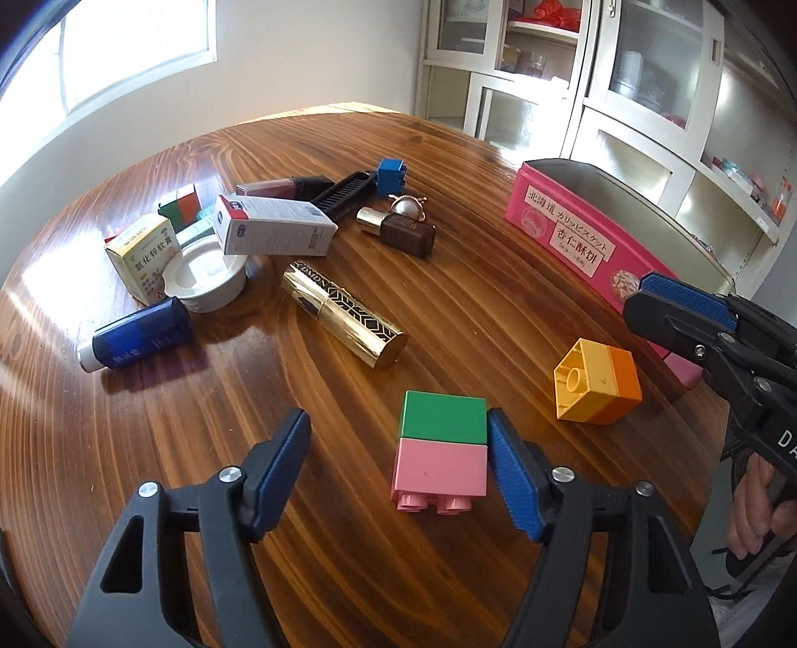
(1) Seen by the camera, which item is not farther left, the white round lid or the blue toy brick at (391, 177)?
1. the blue toy brick 2. the white round lid
Solution: 1
(2) Trimming a strip off just one side edge, which side, right or left, would you crop to cut out the white round lid but keep the blue toy brick at (391, 177)?
1. right 2. left
Solution: 2
(3) If the photo is cropped starting at the lower edge, would the blue toy brick at (391, 177) be removed before the gold lipstick tube?
1. no 2. yes
Solution: 1
(4) Does a band rising from the image's bottom edge touch the white round lid before it touches the blue toy brick at (391, 177)?
1. no 2. yes
Solution: 2
